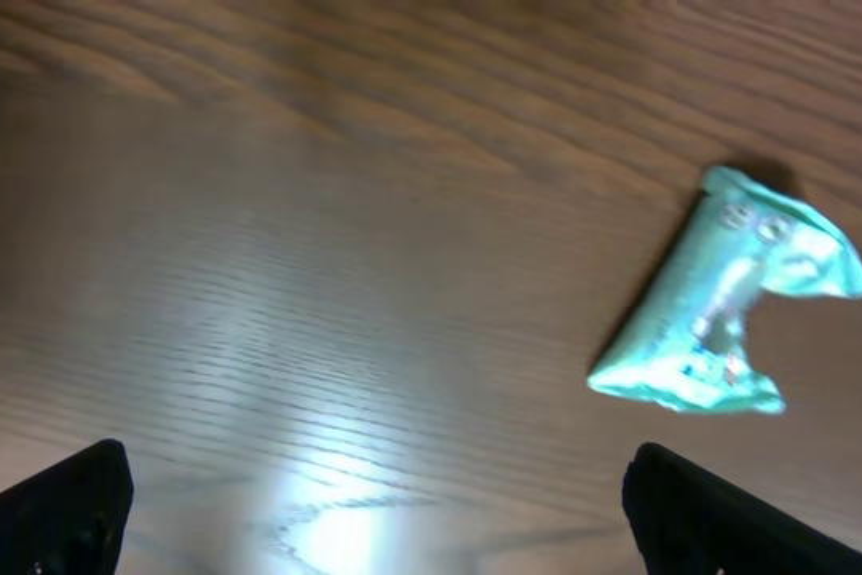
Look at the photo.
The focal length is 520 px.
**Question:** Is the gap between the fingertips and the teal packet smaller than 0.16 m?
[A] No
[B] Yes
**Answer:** A

